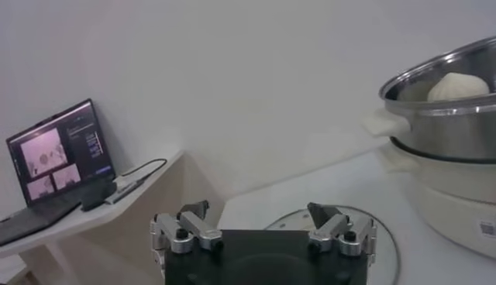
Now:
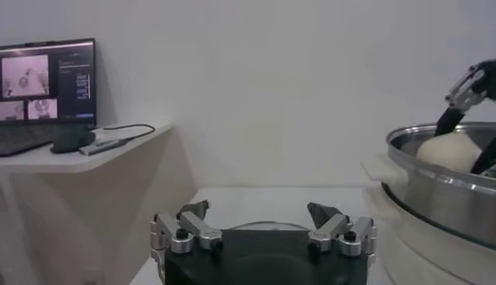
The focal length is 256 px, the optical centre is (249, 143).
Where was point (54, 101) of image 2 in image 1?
[74, 166]
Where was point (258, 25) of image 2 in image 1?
[228, 32]
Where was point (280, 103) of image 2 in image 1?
[274, 96]
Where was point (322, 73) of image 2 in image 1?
[304, 54]
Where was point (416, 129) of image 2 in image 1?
[407, 74]
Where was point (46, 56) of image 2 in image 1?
[55, 129]
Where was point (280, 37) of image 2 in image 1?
[252, 35]
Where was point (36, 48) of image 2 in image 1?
[46, 124]
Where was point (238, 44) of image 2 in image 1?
[216, 56]
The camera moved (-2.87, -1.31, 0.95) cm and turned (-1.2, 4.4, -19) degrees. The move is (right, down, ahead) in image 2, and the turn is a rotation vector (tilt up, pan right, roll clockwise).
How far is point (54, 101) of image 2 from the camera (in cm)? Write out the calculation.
Same point in image 1: (74, 166)
Lens distortion: small
Corrected for the turn = (74, 166) rotated by (1.2, -4.4, 19) degrees = (47, 97)
Shift in x = 47 - 54 = -7 px, too small to triangulate
Depth ~ 73.7 cm
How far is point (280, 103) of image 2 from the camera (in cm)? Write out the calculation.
Same point in image 1: (274, 96)
Lens distortion: small
Corrected for the turn = (274, 96) rotated by (1.2, -4.4, 19) degrees = (269, 98)
Shift in x = 269 - 280 = -11 px
Pixels from centre = 269 - 249 = 20 px
Depth = (focal length * move right - pixels from centre * move ahead) / shift = (256 * (-2.87) - 20 * 0.95) / (-11) = (-734.72 - 19) / (-11) = -753.72 / (-11) = 68.5 cm
